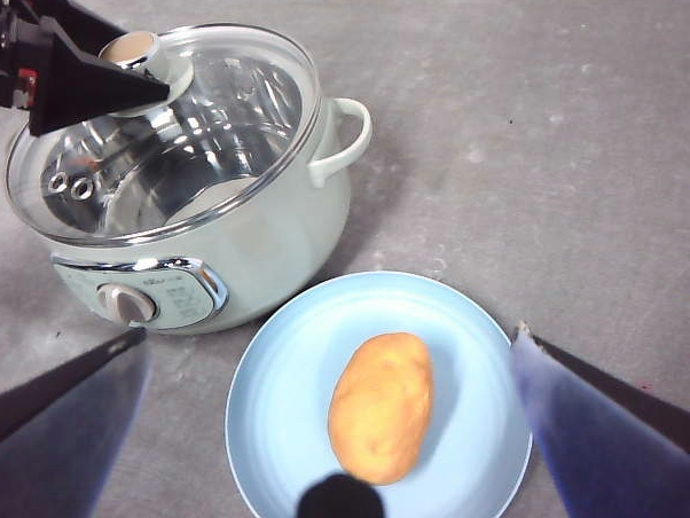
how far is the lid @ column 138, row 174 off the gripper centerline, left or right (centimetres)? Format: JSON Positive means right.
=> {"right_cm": -17.9}
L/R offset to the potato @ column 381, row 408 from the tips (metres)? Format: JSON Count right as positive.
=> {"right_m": 0.029}
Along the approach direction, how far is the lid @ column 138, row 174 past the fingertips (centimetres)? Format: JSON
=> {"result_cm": 35.5}
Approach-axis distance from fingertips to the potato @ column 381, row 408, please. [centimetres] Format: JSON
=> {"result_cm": 13.2}
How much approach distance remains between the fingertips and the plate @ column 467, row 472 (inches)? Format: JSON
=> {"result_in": 5.3}
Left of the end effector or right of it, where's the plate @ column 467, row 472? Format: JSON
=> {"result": "right"}
